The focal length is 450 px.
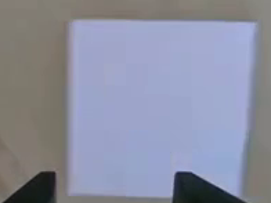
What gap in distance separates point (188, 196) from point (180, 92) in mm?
99

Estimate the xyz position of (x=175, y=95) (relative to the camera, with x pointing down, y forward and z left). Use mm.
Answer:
(-2, 195, -16)

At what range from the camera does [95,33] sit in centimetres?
18.7

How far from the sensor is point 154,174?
20.1 cm

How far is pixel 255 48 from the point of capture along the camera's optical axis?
0.197 m

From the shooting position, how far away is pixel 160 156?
0.200 m

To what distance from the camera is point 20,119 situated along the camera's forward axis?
19.4cm

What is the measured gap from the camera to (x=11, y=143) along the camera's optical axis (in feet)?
0.644

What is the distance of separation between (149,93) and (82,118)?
3.1cm

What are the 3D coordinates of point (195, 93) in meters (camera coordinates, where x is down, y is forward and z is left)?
(-0.003, 0.196, -0.025)

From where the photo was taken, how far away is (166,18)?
0.626ft

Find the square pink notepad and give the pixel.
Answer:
[162, 107]

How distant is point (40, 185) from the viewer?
3.56 inches

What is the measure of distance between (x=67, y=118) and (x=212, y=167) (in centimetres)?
6.8
